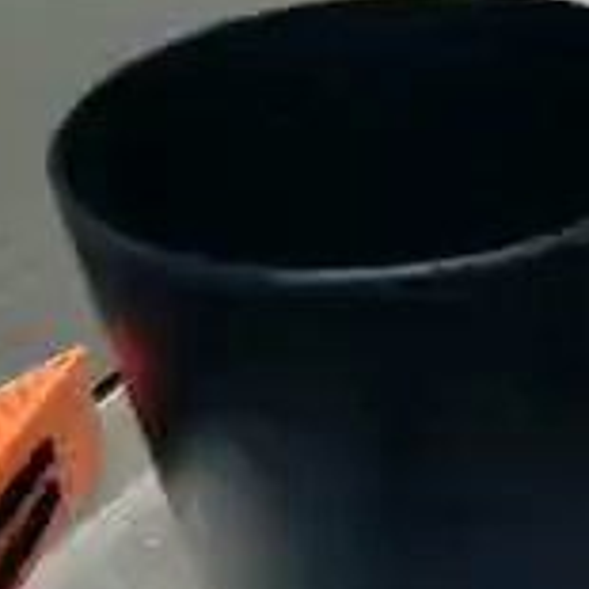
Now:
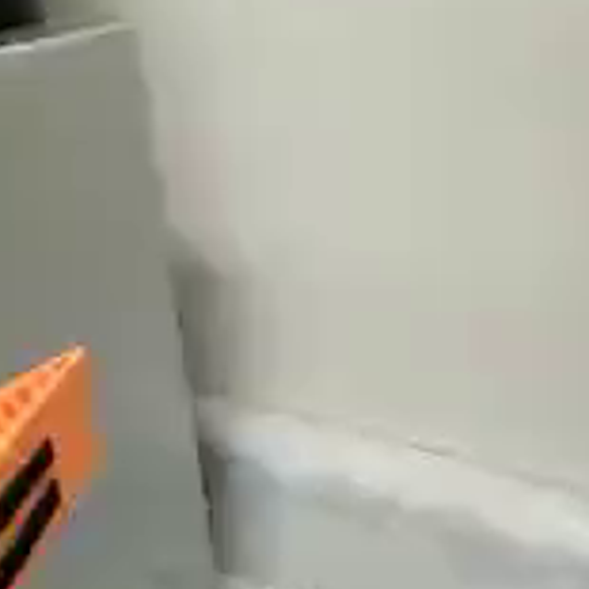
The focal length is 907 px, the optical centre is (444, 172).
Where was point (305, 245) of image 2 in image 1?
out of view
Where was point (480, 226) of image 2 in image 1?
out of view
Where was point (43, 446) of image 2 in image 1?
on the gripper
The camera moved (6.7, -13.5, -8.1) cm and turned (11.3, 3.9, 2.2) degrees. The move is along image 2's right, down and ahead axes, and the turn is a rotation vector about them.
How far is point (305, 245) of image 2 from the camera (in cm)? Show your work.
Same point in image 1: out of view, so can't triangulate
Depth by eye ~ 45.7 cm
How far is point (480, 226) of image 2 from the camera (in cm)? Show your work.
Same point in image 1: out of view, so can't triangulate
Depth by eye ~ 40.7 cm
